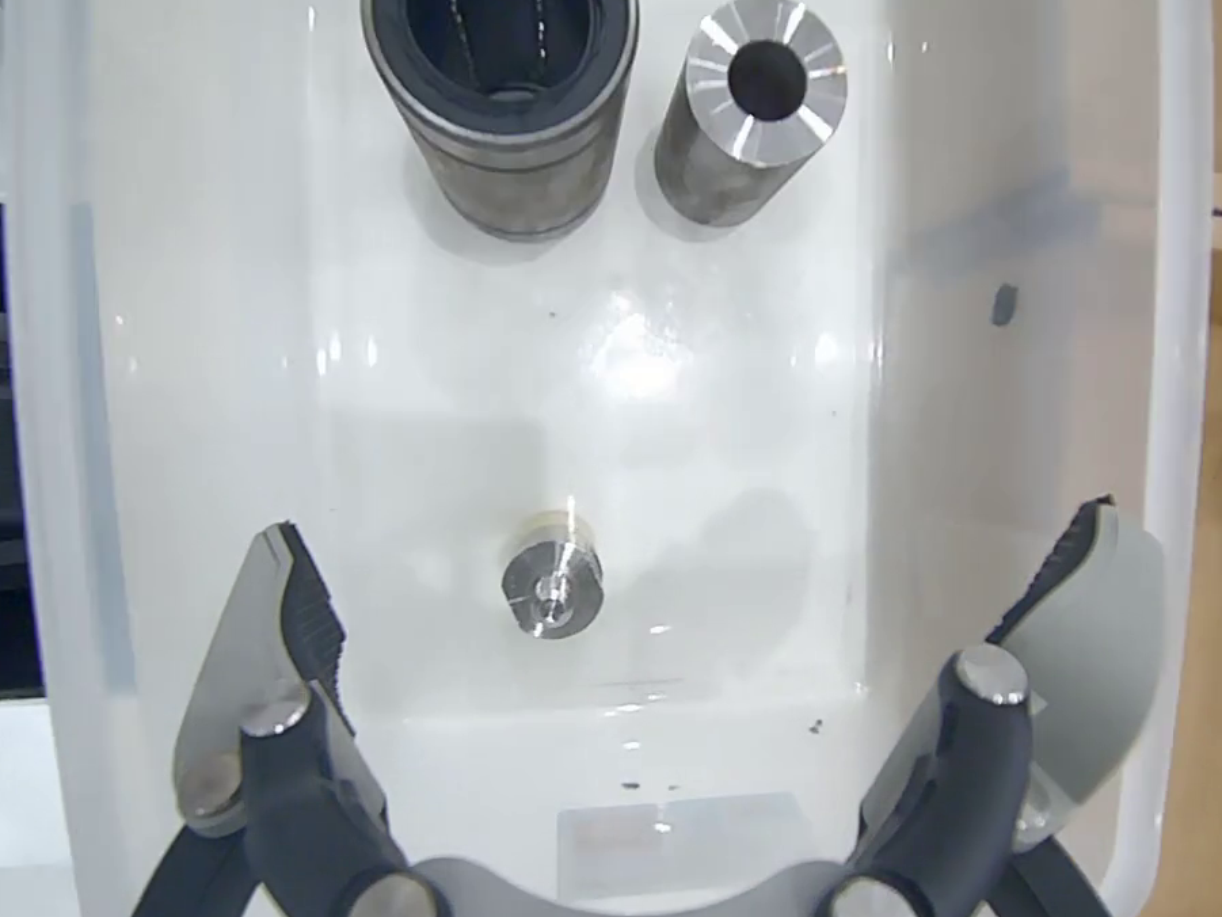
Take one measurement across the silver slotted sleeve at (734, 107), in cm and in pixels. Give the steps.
Real size ≈ 3.6 cm
Edge pixels: (675, 87), (828, 139)
Size in the image = √((828 - 675)² + (139 - 87)²) = 162 px
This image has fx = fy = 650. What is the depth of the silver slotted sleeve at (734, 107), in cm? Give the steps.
Distance = focal length × real size / size in the image = 650 × 3.6 / 162 = 14.4 cm
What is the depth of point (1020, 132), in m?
0.146
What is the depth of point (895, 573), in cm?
20.9
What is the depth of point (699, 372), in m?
0.202
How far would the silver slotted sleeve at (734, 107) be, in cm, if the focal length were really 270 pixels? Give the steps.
Distance = focal length × real size / size in the image = 270 × 3.6 / 162 = 6.0 cm
